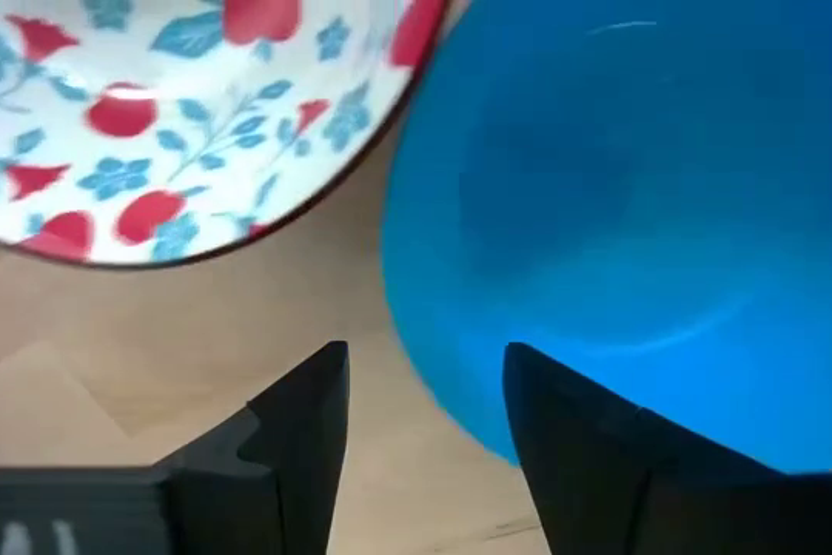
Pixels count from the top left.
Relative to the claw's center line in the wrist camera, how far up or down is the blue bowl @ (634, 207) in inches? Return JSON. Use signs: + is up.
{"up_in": 1}
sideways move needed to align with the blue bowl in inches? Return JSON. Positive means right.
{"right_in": 2}
